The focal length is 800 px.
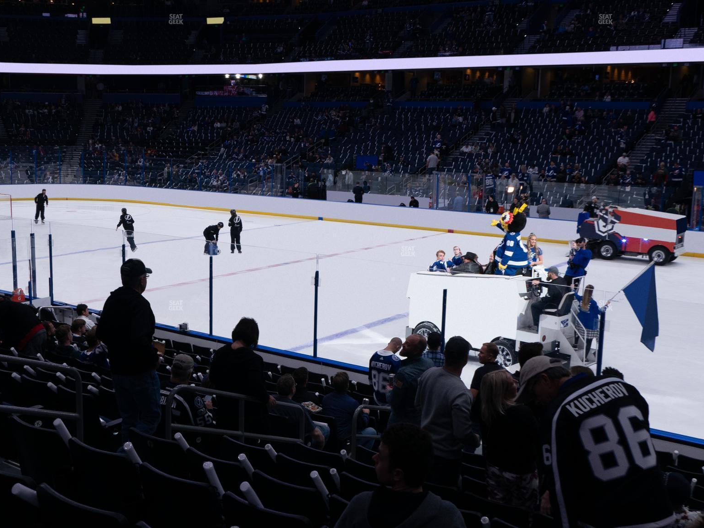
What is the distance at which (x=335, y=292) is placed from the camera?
14.9 metres

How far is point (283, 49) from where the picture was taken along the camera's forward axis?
42.5m

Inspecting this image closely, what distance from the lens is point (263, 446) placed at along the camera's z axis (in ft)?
17.9

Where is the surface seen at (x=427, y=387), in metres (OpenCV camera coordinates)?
(0.46, 0.76, 4.99)

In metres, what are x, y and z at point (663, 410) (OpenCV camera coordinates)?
(3.38, 1.60, 9.09)

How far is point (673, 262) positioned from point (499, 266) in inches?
401

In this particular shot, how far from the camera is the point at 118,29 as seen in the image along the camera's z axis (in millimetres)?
48080

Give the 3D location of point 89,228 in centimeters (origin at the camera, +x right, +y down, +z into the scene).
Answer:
(-490, -67, 1469)

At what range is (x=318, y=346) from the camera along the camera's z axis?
12.3 m

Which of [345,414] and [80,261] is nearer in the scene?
[345,414]

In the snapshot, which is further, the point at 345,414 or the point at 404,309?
the point at 404,309

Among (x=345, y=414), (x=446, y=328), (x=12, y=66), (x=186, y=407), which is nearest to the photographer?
(x=186, y=407)

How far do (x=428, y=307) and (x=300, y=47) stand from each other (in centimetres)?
3530

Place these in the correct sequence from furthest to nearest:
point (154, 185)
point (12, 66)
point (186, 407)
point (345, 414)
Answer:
point (12, 66)
point (154, 185)
point (345, 414)
point (186, 407)

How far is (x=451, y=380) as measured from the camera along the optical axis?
16.2 feet

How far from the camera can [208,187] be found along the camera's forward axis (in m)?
33.4

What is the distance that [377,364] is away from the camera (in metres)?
7.68

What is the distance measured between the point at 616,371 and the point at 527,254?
35.5 ft

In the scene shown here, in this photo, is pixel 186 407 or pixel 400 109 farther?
pixel 400 109

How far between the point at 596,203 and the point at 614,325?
15650mm

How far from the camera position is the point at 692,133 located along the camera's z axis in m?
29.6

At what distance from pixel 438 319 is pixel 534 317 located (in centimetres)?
125

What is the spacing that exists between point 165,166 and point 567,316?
2715cm
